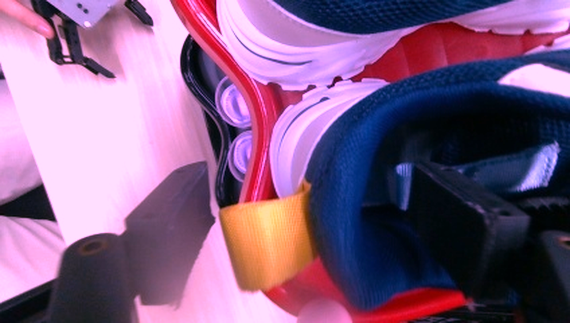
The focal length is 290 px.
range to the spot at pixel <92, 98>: 41.8 cm
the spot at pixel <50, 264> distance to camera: 49.4 cm
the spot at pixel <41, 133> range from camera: 40.3 cm
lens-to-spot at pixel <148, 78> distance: 43.7 cm
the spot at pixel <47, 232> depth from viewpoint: 52.4 cm
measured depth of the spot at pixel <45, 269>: 48.7 cm
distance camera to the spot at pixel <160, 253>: 6.9 cm
